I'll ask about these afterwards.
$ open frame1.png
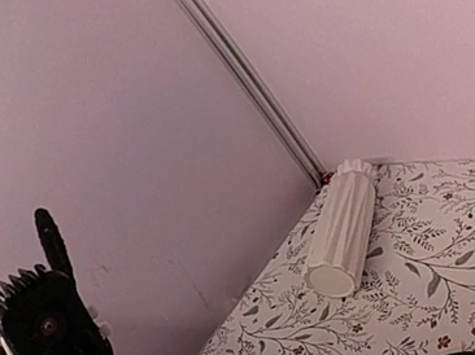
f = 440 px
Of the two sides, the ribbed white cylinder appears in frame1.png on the right.
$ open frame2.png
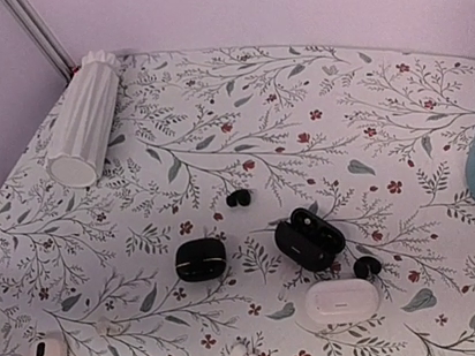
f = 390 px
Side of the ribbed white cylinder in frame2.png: left.
